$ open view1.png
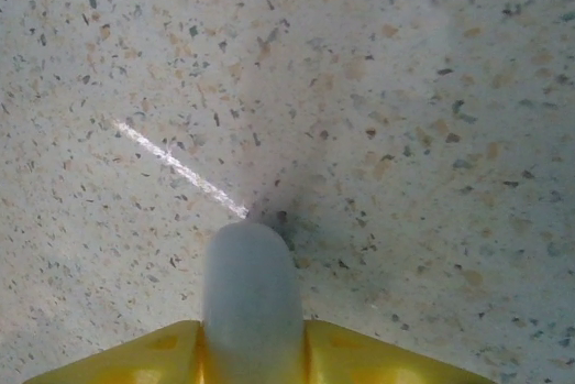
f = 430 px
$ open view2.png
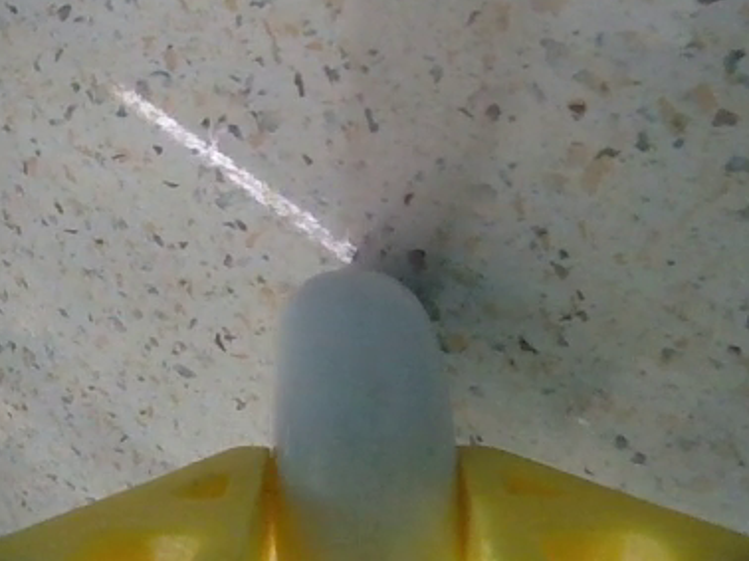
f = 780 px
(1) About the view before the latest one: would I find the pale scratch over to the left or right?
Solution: left
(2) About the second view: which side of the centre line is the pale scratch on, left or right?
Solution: left
